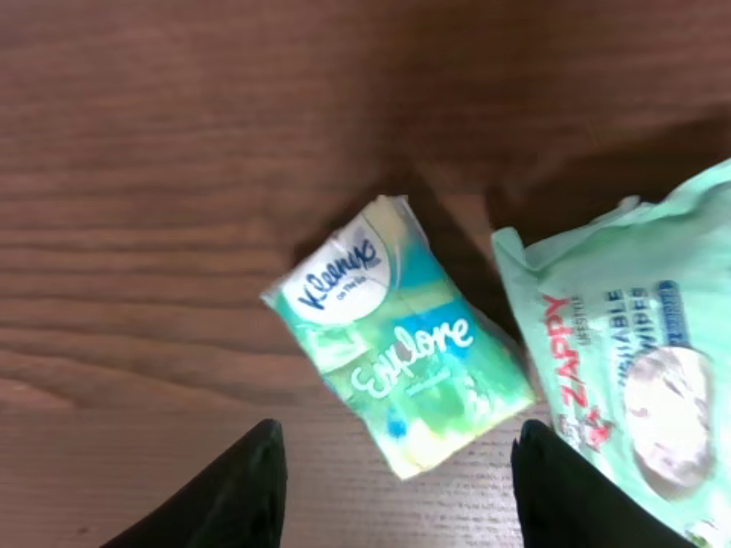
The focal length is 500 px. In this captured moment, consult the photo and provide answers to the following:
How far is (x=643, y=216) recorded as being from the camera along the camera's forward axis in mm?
126

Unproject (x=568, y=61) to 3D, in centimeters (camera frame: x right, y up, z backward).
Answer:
(6.4, 6.6, -15.0)

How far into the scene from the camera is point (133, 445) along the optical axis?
20.6 centimetres

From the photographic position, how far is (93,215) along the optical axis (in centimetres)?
19.6

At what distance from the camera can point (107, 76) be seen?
7.34 inches

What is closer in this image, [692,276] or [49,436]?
[692,276]

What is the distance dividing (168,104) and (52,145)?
0.05m

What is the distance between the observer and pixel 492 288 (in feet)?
0.54

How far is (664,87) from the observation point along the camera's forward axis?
14.5cm

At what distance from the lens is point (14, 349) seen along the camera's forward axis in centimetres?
21.2

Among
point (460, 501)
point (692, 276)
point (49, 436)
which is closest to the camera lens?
point (692, 276)

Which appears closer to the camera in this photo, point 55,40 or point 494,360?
point 494,360

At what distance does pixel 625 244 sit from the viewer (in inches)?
4.95

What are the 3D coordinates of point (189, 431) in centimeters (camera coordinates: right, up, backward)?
(-6.9, -6.2, -19.9)

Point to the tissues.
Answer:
(399,358)

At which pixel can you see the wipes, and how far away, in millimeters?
(651,366), 125 millimeters

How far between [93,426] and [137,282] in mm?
66

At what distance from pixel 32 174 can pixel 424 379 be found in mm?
172

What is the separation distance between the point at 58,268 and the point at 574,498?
206mm
